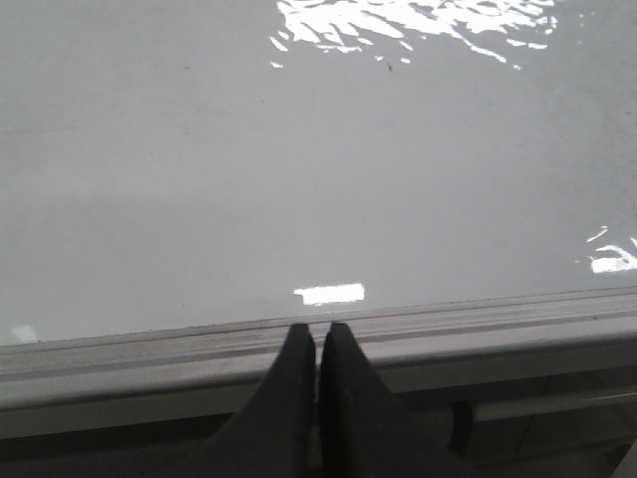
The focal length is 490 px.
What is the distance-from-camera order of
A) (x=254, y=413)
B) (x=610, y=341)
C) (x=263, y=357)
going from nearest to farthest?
(x=254, y=413) < (x=263, y=357) < (x=610, y=341)

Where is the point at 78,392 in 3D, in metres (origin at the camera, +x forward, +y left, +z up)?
(0.153, 0.075, -0.054)

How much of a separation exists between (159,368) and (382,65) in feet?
0.451

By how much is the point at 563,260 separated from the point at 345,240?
8.6 cm

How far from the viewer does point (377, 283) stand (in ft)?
0.603

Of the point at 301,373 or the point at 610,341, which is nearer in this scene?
the point at 301,373

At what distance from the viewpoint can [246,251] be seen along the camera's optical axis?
18.0cm

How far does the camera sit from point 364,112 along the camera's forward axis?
19.1cm

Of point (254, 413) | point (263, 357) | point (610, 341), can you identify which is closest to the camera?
point (254, 413)

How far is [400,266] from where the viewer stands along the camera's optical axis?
7.31 inches

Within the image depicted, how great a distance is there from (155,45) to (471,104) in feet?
0.405

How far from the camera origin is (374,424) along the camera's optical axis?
0.240ft

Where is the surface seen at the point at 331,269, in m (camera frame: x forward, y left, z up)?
(0.183, -0.005, -0.019)

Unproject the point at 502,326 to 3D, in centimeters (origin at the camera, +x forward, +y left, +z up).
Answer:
(18.1, -6.7, -3.9)

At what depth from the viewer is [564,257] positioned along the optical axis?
19.3 centimetres

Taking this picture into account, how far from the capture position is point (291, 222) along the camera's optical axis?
183 mm

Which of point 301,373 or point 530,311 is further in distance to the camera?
point 530,311

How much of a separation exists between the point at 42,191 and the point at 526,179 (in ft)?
0.592

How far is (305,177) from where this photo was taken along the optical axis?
0.185 metres

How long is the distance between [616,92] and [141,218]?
0.195 meters

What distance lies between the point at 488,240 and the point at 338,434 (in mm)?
133

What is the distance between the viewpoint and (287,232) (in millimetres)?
183

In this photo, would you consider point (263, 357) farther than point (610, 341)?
No
